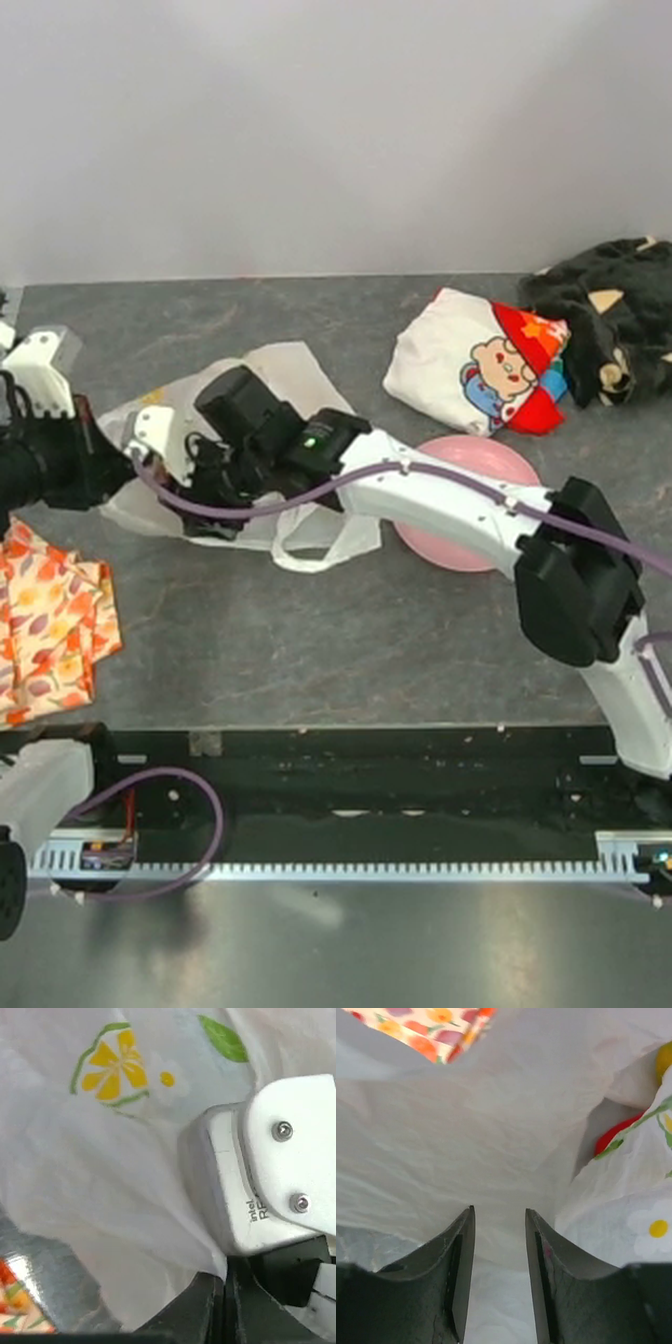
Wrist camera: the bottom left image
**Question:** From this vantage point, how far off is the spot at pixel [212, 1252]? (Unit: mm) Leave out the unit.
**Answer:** 122

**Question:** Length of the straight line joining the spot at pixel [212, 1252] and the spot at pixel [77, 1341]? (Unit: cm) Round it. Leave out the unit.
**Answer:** 9

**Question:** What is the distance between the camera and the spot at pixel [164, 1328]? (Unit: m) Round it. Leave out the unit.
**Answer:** 0.08

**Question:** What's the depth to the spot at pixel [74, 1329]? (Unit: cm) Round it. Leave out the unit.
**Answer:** 39

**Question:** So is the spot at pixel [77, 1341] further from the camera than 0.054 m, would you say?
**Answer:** no

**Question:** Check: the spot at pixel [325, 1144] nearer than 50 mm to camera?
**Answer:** no

